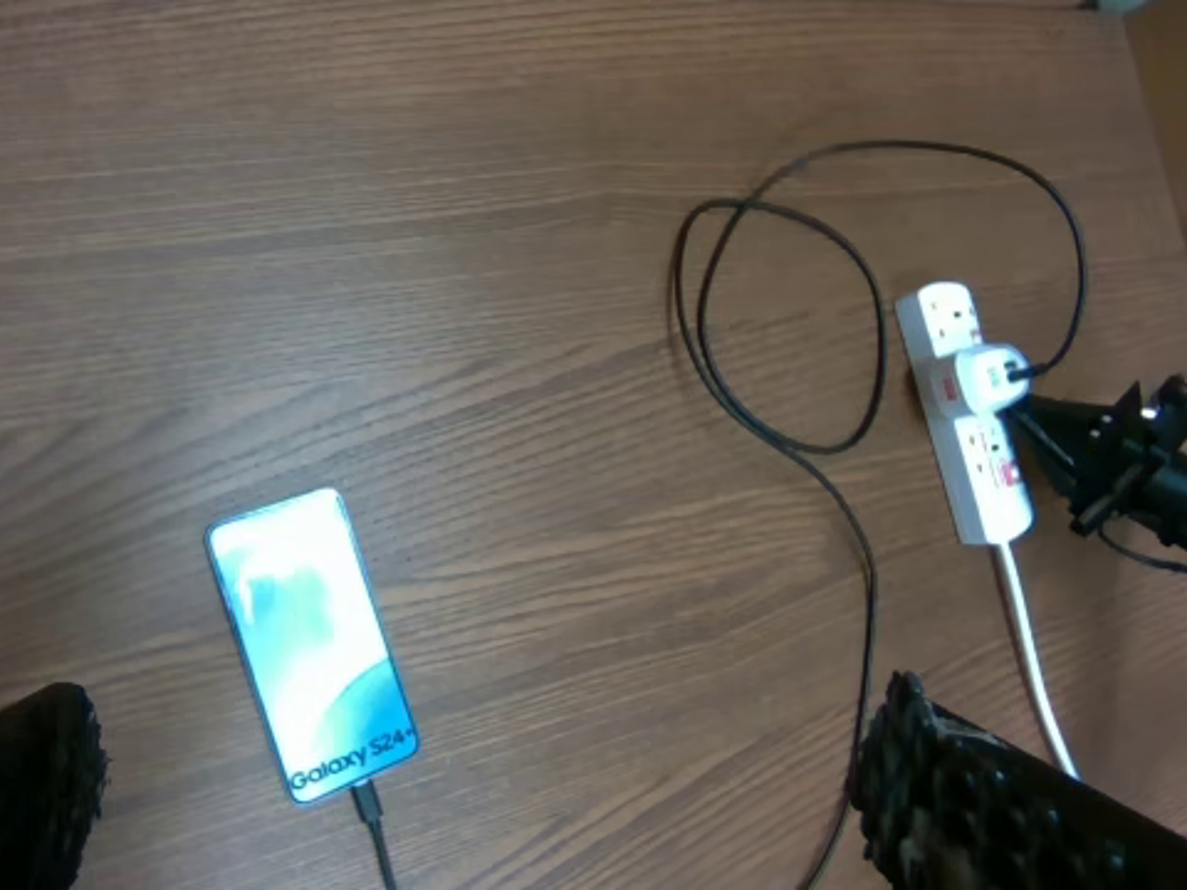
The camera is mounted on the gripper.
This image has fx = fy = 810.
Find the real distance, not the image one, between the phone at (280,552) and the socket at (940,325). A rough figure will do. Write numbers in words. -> fifty-two centimetres
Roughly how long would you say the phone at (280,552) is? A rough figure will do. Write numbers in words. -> sixteen centimetres
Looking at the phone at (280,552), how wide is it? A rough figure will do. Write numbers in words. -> seven centimetres
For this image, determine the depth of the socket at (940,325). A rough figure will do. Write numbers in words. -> sixty-two centimetres
